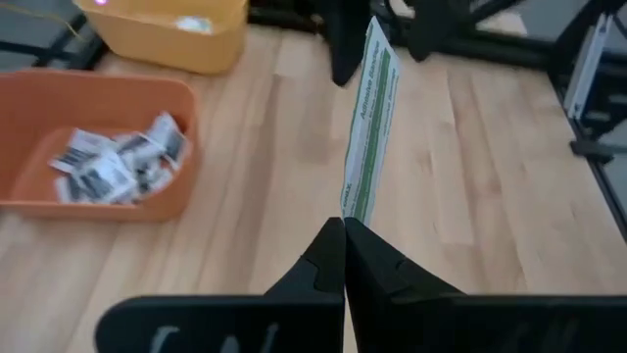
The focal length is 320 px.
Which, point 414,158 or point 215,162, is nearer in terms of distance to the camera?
point 215,162

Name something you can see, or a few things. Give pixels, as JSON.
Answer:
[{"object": "long pale green strip", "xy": [370, 117]}]

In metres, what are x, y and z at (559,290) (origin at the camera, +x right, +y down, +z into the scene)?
(0.270, 0.123, 0.347)

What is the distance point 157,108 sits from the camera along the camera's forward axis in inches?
14.36

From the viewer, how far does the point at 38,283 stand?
0.954 feet

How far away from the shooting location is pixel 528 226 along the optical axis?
38.6cm

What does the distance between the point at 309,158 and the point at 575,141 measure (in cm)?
40.3

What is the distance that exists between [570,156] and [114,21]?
2.162 ft

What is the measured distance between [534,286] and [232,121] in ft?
1.343

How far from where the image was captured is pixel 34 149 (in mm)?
351

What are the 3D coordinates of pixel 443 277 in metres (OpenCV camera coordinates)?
(0.137, 0.105, 0.340)

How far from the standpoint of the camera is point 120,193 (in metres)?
0.327

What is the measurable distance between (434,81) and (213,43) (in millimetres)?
344

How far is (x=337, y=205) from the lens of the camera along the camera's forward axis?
372 millimetres

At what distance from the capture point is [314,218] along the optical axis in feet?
1.181

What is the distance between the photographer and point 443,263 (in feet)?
1.144

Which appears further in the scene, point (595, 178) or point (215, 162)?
point (595, 178)

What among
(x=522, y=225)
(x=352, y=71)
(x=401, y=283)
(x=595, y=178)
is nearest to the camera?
(x=401, y=283)
